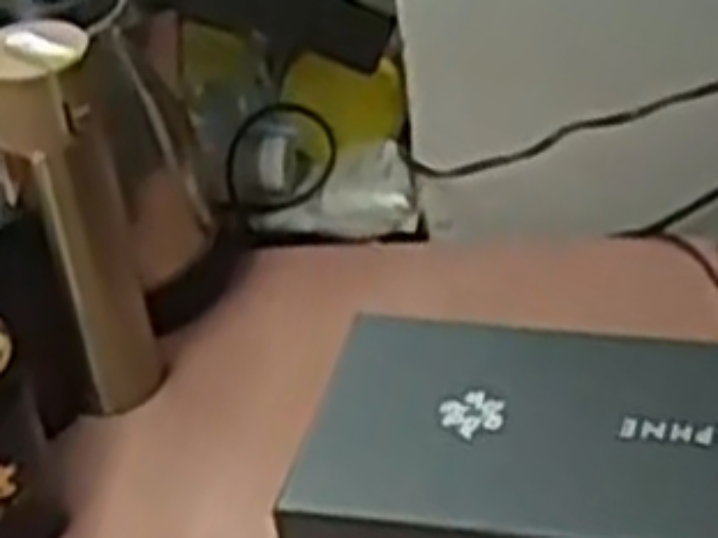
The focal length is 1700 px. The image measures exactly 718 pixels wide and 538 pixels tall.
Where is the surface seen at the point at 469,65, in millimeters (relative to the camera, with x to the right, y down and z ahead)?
(67, -122, 1026)

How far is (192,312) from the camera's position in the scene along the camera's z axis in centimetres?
109.3

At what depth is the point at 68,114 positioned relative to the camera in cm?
91.9

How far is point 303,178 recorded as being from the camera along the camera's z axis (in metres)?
1.194

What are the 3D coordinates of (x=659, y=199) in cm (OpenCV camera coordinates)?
(19.8, -4.6, 111.9)

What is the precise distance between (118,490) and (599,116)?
370 mm

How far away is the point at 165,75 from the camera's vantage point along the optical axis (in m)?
1.058

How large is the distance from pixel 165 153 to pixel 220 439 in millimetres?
202

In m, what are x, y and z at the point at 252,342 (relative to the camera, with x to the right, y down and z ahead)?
(-0.067, 0.047, 1.076)

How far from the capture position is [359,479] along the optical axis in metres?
0.828

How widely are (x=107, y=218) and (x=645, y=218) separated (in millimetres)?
371

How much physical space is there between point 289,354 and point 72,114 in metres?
0.238

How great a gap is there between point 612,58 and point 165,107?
274 mm

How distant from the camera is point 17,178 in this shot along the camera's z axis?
0.959m

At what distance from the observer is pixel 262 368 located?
1.057 metres

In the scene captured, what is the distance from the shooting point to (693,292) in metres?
1.160

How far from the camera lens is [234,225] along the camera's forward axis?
3.848ft

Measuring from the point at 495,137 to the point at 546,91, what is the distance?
0.059 metres
